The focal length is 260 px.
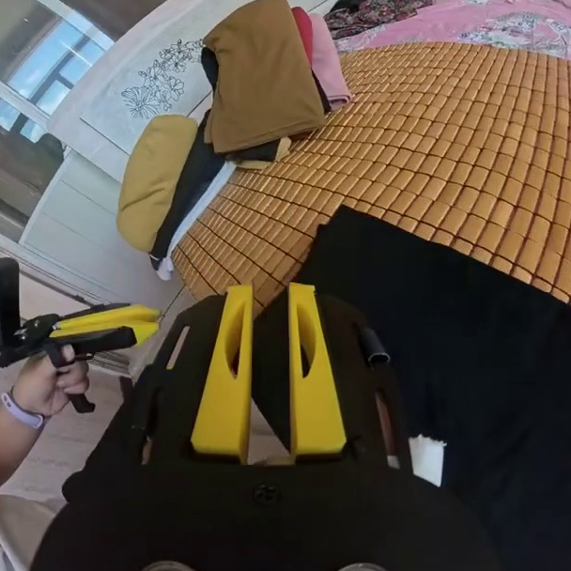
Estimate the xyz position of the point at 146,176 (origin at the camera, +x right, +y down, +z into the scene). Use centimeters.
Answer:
(-30.5, -24.3, 50.2)

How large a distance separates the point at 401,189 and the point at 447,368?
23.3 centimetres

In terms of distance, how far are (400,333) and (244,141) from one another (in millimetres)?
448

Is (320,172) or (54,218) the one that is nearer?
(320,172)

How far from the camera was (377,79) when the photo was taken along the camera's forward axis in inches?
18.64

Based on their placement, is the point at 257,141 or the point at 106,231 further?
the point at 106,231

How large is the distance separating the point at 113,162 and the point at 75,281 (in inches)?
23.95

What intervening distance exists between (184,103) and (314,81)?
676 mm

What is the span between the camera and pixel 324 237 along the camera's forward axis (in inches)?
13.83

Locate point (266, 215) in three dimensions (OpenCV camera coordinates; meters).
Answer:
(-0.034, -0.125, 0.461)

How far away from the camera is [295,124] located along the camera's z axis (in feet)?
1.479

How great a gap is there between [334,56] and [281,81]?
196 mm

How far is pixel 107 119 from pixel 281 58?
2.405 ft

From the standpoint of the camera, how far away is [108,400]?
1102 millimetres

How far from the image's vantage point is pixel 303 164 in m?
0.465

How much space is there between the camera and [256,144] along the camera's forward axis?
48.0cm

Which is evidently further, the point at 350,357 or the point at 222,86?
the point at 222,86

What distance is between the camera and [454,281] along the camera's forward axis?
0.775ft

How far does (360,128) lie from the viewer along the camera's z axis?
427 mm

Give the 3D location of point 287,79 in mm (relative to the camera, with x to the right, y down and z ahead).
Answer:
(10, -396, 419)

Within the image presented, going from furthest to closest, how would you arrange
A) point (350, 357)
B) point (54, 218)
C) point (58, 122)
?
point (54, 218) > point (58, 122) > point (350, 357)

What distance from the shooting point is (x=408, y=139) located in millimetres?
354

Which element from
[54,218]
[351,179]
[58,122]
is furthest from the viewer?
[54,218]
